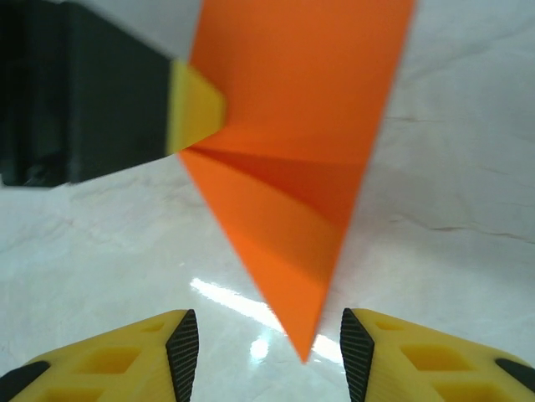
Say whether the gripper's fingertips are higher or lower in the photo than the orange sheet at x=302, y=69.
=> Lower.
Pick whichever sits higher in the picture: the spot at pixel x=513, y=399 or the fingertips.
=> The fingertips.
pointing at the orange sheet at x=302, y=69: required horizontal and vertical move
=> 0.019 m to the right / 0.059 m up.
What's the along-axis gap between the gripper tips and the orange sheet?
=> ~0.121 m.
